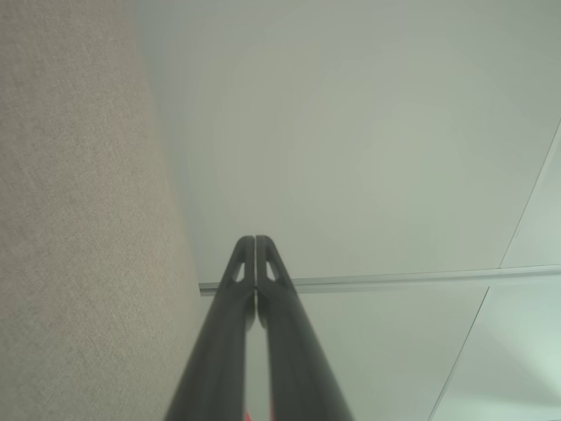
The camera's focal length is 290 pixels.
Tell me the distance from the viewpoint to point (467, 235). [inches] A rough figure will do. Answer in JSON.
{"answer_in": 34}
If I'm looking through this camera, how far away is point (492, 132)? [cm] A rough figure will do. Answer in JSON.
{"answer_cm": 73}
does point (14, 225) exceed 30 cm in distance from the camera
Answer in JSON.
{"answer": false}
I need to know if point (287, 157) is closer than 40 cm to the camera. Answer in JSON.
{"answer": false}
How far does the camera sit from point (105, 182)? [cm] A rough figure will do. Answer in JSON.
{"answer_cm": 22}
